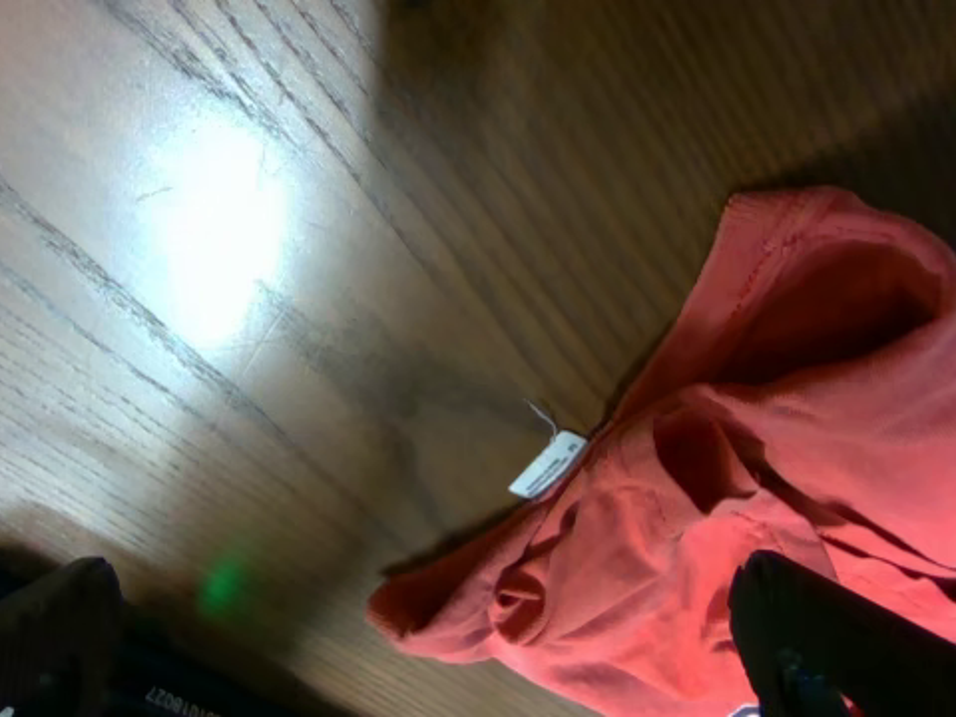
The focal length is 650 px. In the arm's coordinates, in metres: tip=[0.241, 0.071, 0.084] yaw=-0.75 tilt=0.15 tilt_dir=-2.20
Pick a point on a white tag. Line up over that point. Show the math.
White tag: pixel (548, 463)
Going straight down, the gripper lands at: (418, 281)
Error right in the image ≈ 0.044 m
Error up in the image ≈ -0.067 m
Image right, in the arm's axes = (cos(yaw), sin(yaw)) = (cos(-0.75), sin(-0.75)) = (0.732, -0.682)
Image up, in the arm's axes = (-sin(yaw), cos(yaw)) = (0.682, 0.732)
Move = error right × image right + error up × image up = 0.044 × (0.732, -0.682) + (-0.067) × (0.682, 0.732) = (-0.013, -0.079) m
Target = tip + move = (0.241, 0.071) + (-0.013, -0.079) = (0.228, -0.008) m
Length of the move = √((-0.013)² + (-0.079)²) = 0.080 m
Lined up to begin with (within 0.02 m)? 0.080 ≥ 0.02, so no
